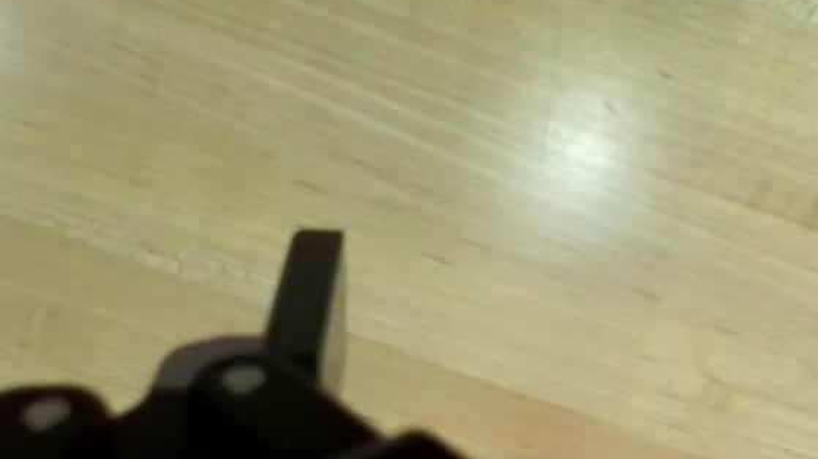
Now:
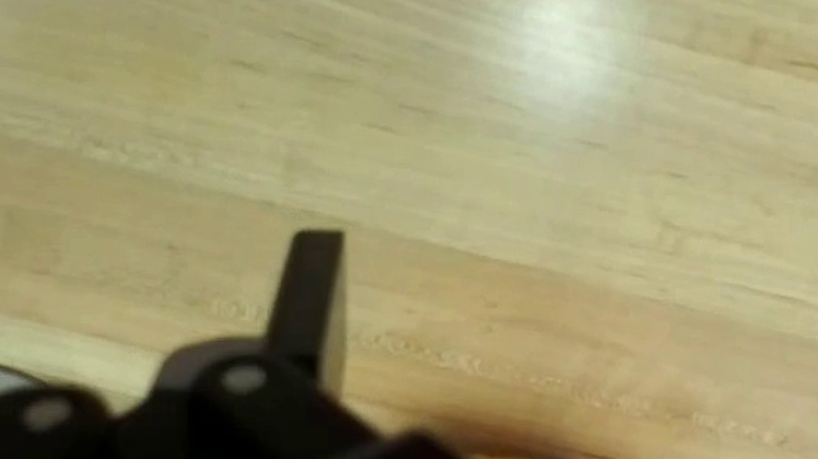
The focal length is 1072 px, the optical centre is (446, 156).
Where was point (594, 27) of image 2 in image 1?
[658, 179]
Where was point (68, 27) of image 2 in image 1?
[138, 134]
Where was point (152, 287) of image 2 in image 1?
hidden
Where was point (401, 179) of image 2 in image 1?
[449, 310]
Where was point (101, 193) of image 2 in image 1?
[146, 298]
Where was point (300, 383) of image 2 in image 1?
on the gripper
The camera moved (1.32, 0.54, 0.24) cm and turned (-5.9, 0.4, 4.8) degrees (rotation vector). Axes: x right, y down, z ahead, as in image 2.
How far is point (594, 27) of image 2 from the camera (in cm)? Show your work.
Same point in image 1: (658, 179)
Lens distortion: small
With the camera's turn undone = (658, 179) rotated by (5.9, -0.4, -4.8) degrees = (648, 51)
Shift in x = 648 − 594 = 54 px
Pixels from centre = 648 − 446 = 202 px
Depth = (focal length × move right − pixels from centre × move ahead) ÷ shift = (1072 × 1.32 − 202 × 0.24) ÷ 54 = (1415.04 − 48.48) ÷ 54 = 1366.56 ÷ 54 = 25.3 cm
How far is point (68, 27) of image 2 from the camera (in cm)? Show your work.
Same point in image 1: (138, 134)
Lens distortion: small
With the camera's turn undone = (138, 134) rotated by (5.9, -0.4, -4.8) degrees = (123, 49)
Shift in x = 123 − 68 = 55 px
Pixels from centre = 123 − 446 = -323 px
Depth = (focal length × move right − pixels from centre × move ahead) ÷ shift = (1072 × 1.32 − (-323) × 0.24) ÷ 55 = (1415.04 − (-77.52)) ÷ 55 = 1492.56 ÷ 55 = 27.1 cm
